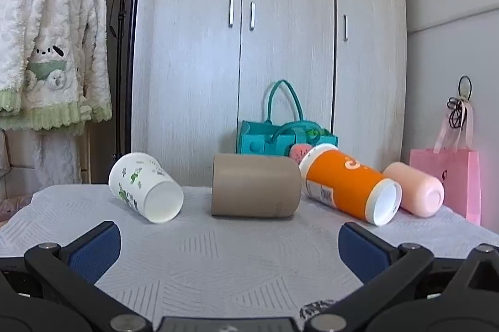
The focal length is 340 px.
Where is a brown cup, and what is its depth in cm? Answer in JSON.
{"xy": [250, 185], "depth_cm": 38.6}
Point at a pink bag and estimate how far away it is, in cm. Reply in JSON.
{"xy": [456, 167], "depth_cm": 86.5}
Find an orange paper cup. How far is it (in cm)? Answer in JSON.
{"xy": [347, 185], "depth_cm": 41.4}
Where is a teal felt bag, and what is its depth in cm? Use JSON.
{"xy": [263, 138], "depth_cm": 94.3}
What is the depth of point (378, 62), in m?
1.194
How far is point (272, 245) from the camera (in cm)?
33.3
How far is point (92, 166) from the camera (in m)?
1.203
